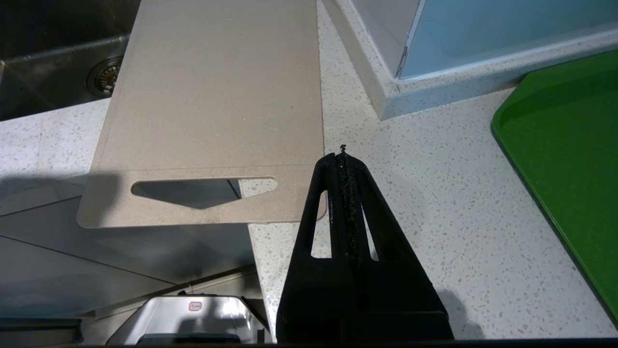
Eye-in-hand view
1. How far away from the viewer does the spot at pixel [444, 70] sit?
341 millimetres.
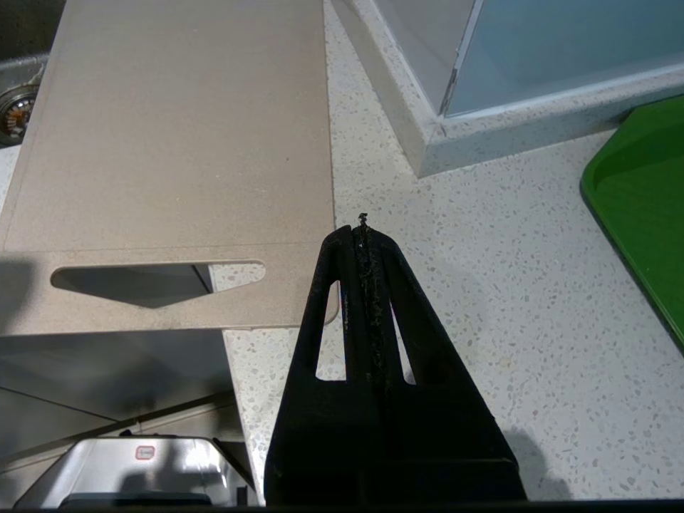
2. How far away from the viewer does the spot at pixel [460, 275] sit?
344 millimetres.
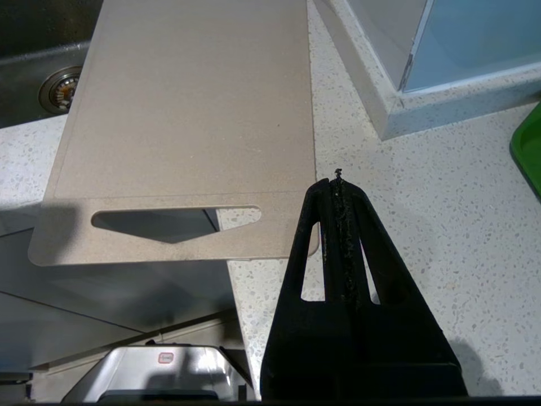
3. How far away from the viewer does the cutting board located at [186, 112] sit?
395 millimetres.
